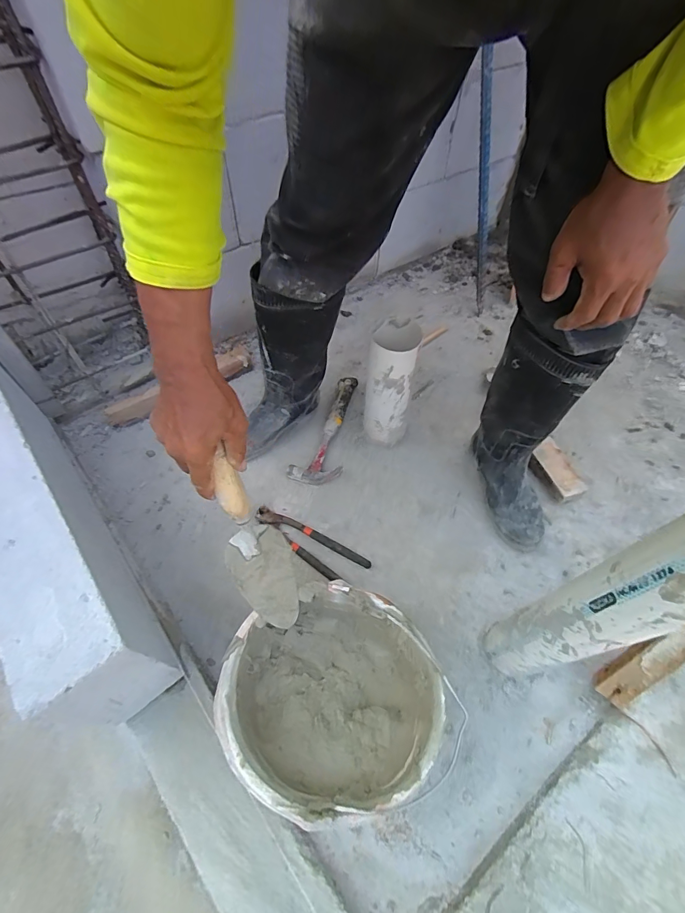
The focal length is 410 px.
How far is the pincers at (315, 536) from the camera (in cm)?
71.0
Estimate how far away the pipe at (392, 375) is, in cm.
75.0
